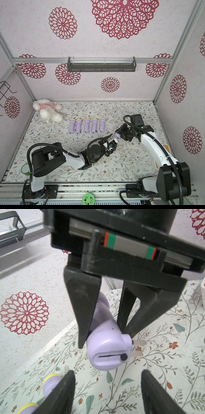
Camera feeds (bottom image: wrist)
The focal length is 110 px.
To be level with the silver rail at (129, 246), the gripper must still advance 0.006 m.
